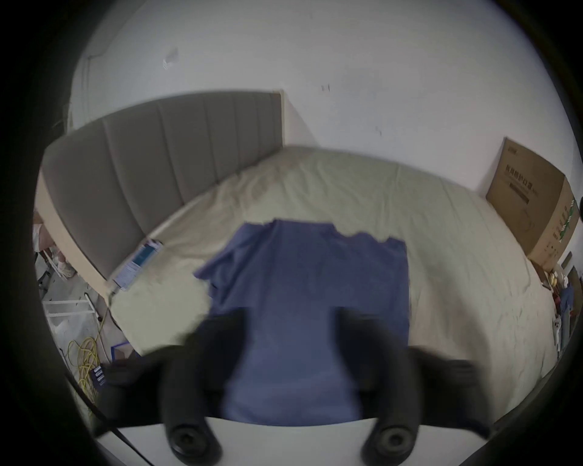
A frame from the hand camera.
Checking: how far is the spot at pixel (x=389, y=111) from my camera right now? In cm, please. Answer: I'd say 70.5 cm.
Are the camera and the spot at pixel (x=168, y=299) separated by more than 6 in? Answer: yes
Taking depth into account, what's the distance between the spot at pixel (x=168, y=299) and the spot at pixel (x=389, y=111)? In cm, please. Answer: 120.2 cm
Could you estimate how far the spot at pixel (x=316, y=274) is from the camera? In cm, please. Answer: I'd say 28.5 cm.
